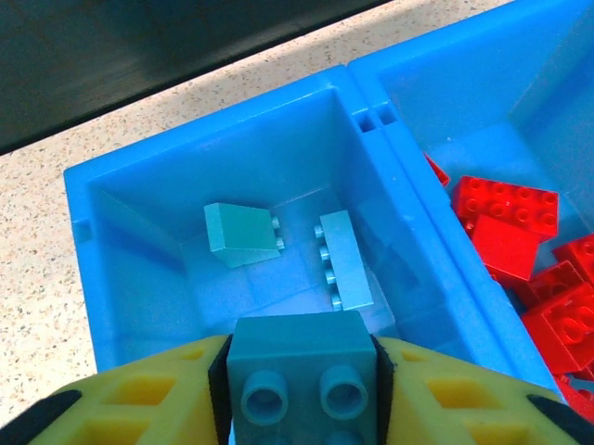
The gripper lines up with the blue plastic bin @ column 489, row 93 by moving to the right.
If the blue plastic bin @ column 489, row 93 were picked up and set down at the light blue lego brick @ column 302, row 370, it would have traveled across the image to the left.
the depth move for the blue plastic bin @ column 489, row 93 to reach the light blue lego brick @ column 302, row 370, relative to the camera, is closer
The blue plastic bin @ column 489, row 93 is the target; the vertical direction the light blue lego brick @ column 302, row 370 needs to travel in the image is up.
